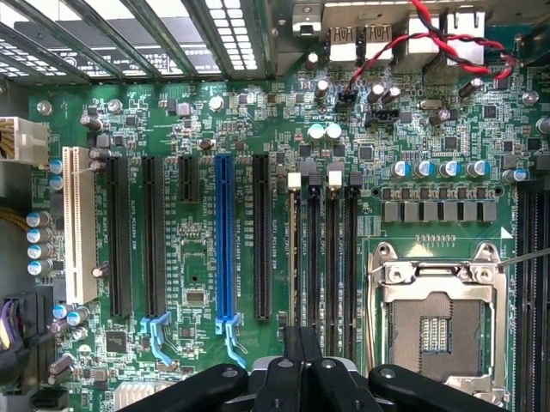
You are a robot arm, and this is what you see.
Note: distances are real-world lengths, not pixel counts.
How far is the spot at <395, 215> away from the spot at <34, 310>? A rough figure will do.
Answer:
~205 millimetres
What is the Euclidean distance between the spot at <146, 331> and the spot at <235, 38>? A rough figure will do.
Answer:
~153 millimetres
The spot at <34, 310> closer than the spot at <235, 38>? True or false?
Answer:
False
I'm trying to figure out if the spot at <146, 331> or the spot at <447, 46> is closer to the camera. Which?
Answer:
The spot at <447, 46>
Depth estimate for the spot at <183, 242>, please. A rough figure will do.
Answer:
~194 millimetres
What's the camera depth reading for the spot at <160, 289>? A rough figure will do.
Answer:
~190 millimetres
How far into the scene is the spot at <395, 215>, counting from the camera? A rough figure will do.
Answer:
~183 millimetres
